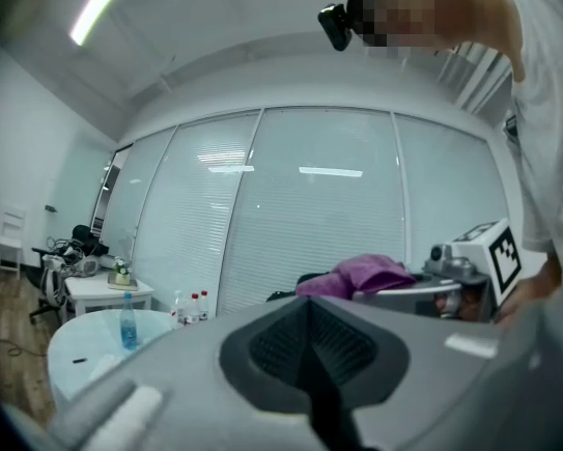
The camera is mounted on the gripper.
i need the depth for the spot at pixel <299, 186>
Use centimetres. 100.2 centimetres
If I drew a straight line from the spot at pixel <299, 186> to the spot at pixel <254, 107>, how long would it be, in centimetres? 97.4 centimetres
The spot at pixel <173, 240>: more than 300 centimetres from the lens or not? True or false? false
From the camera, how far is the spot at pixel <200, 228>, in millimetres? 1116 millimetres
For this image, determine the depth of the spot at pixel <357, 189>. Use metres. 0.905 metres
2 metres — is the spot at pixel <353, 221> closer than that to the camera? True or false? true
